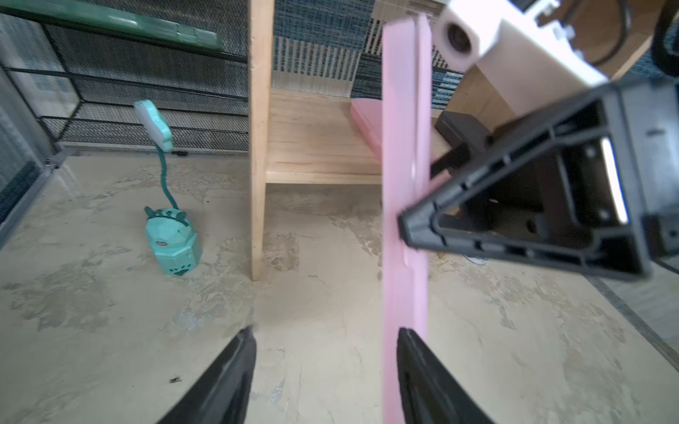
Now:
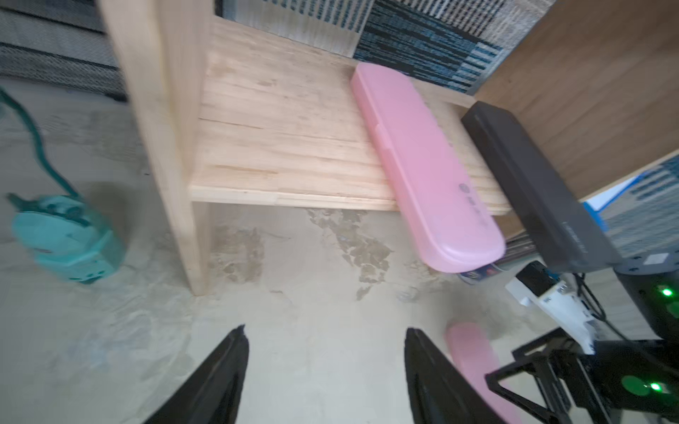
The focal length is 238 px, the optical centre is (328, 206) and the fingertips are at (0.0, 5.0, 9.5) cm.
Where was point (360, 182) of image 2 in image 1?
[363, 166]
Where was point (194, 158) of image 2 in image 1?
[266, 159]
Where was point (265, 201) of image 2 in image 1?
[307, 179]
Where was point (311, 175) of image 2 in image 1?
[331, 164]
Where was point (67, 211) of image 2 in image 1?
[177, 215]
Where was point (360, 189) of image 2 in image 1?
[364, 169]
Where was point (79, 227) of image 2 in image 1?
[183, 226]
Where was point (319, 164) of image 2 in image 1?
[336, 158]
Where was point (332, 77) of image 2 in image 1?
[336, 110]
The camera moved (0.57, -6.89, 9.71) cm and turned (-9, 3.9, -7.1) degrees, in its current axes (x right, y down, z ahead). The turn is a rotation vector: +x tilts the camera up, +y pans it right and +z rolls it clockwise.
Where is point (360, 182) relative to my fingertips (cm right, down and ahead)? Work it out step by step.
Match in image 1: (363, 166)
Lens distortion: small
With the camera's turn undone = (363, 166) rotated by (9, -3.9, 7.1) degrees = (355, 131)
Shift in y = 131 - 182 = -51 px
Pixels from centre = 131 - 206 = -75 px
Depth = (focal length * move down - pixels from centre * move ahead) / shift = (238 * (-6.89) - (-75) * 9.71) / (-51) = (-1639.82 - (-728.25)) / (-51) = -911.57 / (-51) = 17.9 cm
Right of the camera = (x - centre x) * depth / focal length = (360 - 328) * 17.9 / 238 = 2.4 cm
Down from the camera = (y - centre y) * depth / focal length = (182 - 206) * 17.9 / 238 = -1.8 cm
From the fingertips = (right, down, depth) - fingertips = (2.4, -1.8, 17.9) - (0.0, 5.0, 9.5) = (2.4, -6.8, 8.4) cm
Between the fingers? no
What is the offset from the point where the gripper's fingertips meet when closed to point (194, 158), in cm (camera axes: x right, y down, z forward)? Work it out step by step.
Match in image 1: (266, 159)
Lens distortion: small
With the camera's turn undone = (266, 159) rotated by (9, -3.9, 7.1) degrees = (254, 108)
Shift in x = 254 - 194 = 60 px
Pixels from centre = 254 - 328 = -74 px
Depth = (focal length * move right - pixels from centre * move ahead) / shift = (238 * 0.57 - (-74) * 9.71) / 60 = (135.66 - (-718.54)) / 60 = 854.2 / 60 = 14.2 cm
Right of the camera ~ -8.0 cm
Down from the camera ~ -2.7 cm
From the fingertips = (right, down, depth) - fingertips = (-8.0, -2.7, 14.2) - (0.0, 5.0, 9.5) = (-8.0, -7.7, 4.7) cm
Between the fingers? no
